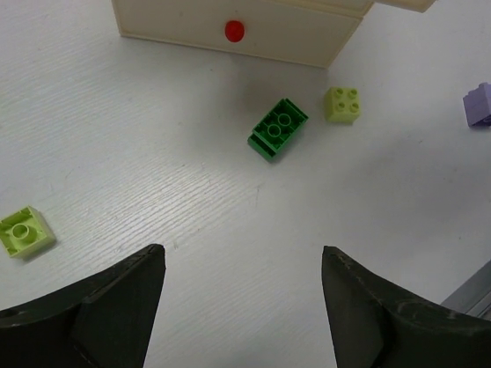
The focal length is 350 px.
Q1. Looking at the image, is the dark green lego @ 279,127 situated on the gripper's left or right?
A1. right

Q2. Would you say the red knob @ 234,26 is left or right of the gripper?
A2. left

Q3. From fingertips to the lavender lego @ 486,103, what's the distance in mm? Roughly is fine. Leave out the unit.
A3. 397

